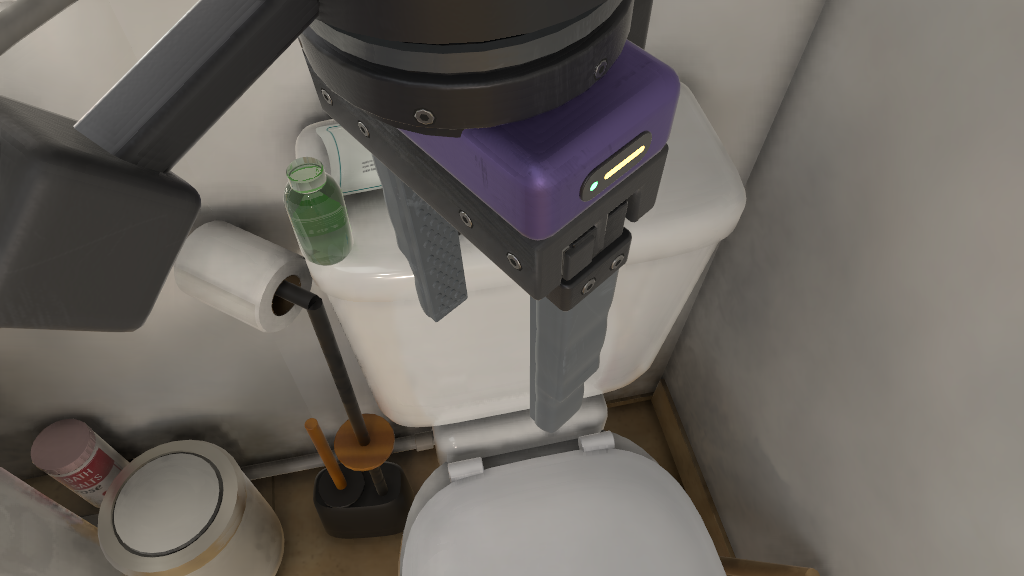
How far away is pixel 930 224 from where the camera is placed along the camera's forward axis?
560 millimetres

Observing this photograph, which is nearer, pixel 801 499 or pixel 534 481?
pixel 534 481

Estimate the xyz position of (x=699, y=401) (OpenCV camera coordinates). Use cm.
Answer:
(30.3, 18.3, 109.3)

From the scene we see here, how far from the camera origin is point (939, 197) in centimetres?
54.7

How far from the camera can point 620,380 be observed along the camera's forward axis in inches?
31.29

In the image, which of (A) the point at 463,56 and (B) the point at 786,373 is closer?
(A) the point at 463,56

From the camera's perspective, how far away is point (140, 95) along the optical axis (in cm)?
9.1

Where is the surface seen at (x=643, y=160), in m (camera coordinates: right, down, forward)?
(0.026, -0.025, 0.133)

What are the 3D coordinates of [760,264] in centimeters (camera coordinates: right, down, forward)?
(30.7, -2.9, 83.7)

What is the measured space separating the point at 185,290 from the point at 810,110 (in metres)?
0.648

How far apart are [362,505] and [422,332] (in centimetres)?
55.3

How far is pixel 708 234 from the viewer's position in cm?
56.5

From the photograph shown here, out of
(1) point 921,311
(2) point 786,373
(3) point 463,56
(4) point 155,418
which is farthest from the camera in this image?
(4) point 155,418

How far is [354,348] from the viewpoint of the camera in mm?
638

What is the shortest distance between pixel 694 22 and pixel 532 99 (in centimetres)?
58.2

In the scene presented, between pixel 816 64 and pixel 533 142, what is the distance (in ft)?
2.164

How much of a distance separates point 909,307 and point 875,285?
0.044 meters

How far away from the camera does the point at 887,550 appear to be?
2.248 feet

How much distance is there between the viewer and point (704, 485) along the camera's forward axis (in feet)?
3.663

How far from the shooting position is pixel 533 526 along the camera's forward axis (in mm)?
745

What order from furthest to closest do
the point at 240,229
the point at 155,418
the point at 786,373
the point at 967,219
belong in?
the point at 155,418
the point at 786,373
the point at 240,229
the point at 967,219

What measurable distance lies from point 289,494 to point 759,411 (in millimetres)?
789

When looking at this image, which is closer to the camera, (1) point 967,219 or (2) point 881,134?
(1) point 967,219
